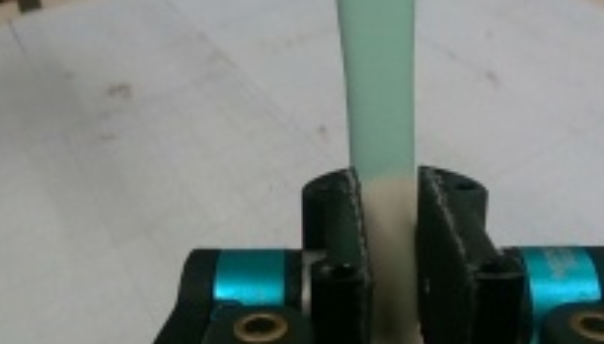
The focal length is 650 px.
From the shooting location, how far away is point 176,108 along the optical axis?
42.9cm

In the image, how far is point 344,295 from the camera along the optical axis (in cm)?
7.2

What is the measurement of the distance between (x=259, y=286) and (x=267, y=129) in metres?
0.323

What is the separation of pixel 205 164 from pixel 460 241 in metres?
0.309

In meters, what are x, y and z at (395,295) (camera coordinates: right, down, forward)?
(0.014, 0.019, 0.096)

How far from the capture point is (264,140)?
1.280 feet

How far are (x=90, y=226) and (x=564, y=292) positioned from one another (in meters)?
0.312

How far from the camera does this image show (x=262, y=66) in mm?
460

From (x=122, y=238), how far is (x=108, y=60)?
7.97 inches

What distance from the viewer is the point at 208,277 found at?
81mm

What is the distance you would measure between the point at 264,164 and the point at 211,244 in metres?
0.065

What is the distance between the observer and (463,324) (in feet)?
0.242

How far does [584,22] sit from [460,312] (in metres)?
0.441

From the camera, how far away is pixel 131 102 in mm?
442

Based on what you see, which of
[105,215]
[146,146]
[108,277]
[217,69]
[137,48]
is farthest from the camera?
[137,48]

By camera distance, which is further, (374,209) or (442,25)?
(442,25)

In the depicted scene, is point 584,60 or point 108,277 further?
point 584,60

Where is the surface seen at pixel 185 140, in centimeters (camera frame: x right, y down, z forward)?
(-7.2, -1.9, 40.0)

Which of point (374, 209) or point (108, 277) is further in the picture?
point (108, 277)

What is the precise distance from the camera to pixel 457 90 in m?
0.407

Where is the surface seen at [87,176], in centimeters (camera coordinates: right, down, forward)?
(-12.6, 0.3, 38.3)

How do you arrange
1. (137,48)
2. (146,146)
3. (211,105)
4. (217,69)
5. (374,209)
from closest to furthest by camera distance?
(374,209) < (146,146) < (211,105) < (217,69) < (137,48)

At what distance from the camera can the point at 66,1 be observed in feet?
2.053
